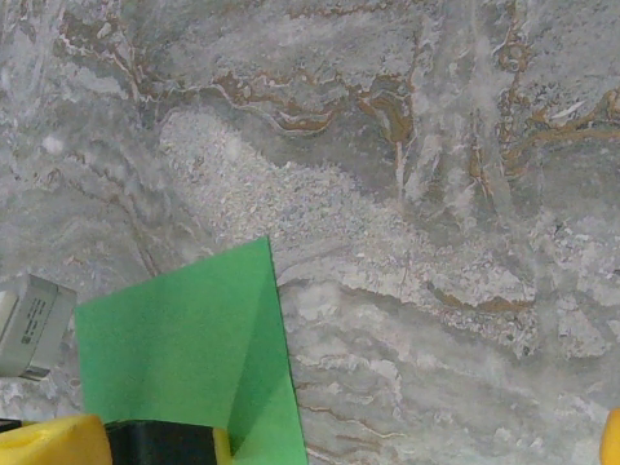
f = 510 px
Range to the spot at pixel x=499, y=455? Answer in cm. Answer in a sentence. It's roughly 16.8 centimeters from the lens.
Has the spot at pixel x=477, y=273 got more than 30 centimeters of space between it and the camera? No
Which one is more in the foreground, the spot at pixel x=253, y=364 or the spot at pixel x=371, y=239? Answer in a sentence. That would be the spot at pixel x=371, y=239.
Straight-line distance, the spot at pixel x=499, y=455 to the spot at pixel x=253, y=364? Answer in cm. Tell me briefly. Close to 12.3 centimeters.
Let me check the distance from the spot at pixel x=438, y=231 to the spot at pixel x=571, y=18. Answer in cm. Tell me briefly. Somewhere around 8.4 centimeters.
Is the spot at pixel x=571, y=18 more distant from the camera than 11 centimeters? Yes
